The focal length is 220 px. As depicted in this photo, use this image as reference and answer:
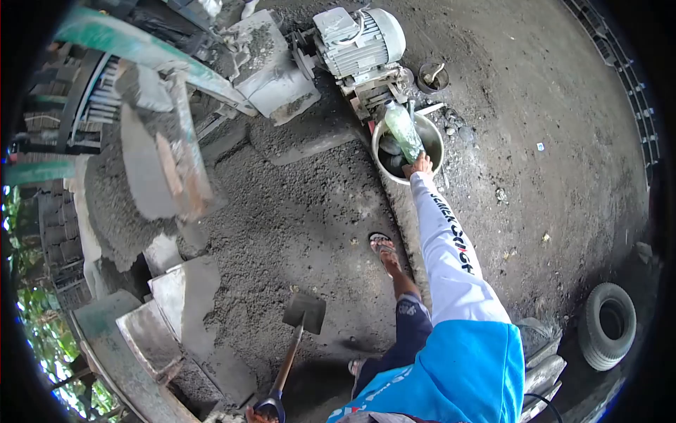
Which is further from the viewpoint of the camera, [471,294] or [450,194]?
[450,194]

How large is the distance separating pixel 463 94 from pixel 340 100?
66.3 centimetres

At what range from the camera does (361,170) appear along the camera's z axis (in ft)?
3.815

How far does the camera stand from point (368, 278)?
1.193m

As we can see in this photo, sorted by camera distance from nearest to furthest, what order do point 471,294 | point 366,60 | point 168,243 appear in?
point 471,294, point 366,60, point 168,243

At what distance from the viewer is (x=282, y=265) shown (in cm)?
131.9

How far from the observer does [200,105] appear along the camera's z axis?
759 mm

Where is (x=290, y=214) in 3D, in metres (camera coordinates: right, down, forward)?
(-0.261, 0.009, 1.251)

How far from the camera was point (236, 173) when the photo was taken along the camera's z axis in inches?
49.08

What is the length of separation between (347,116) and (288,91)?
324 millimetres

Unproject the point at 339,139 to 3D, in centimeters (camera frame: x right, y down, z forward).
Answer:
(2.3, -38.2, 107.2)

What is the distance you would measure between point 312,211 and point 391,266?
0.534m

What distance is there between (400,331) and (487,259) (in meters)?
0.630

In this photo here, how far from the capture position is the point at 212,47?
2.220ft

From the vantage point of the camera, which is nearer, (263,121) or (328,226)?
(263,121)

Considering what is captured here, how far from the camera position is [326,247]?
1.237 meters

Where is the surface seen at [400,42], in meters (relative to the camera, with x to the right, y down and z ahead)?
(0.220, -0.578, 0.541)

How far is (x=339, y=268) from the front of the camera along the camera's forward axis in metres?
1.227

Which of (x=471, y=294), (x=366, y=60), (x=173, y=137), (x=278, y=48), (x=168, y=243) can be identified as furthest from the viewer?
(x=168, y=243)

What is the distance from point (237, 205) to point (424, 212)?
118.6 cm

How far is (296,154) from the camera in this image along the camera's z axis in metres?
1.123

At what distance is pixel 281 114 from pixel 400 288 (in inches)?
39.38

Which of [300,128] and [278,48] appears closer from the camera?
[278,48]
